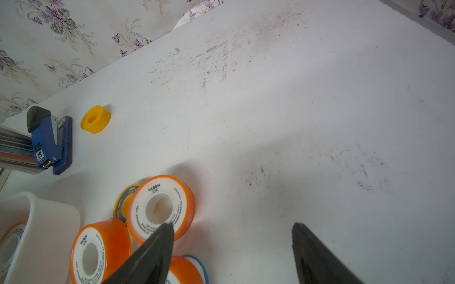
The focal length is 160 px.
Input: After a horizontal flip of this photo, the gripper would be on which side of the sealing tape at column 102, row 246: right or left?
Output: Left.
Input: Which vertical edge of the picture, right or left, is furthest from the sealing tape?
Output: Right.
Input: Moving straight at a fixed speed, which of the sealing tape or the blue stapler would take the camera more seconds to touch?
Output: The blue stapler.
Input: First claim: the sealing tape is closer to the camera than the blue stapler. Second claim: the blue stapler is closer to the camera than the sealing tape. Which should be rejected, the first claim or the second claim?
Output: The second claim.
Input: Would the blue stapler mostly fit inside a crop of the image's right half?
Output: No.
Input: From the camera's view, which way would the blue stapler have to be slid to move it away from the gripper, right or left?
Output: Left.
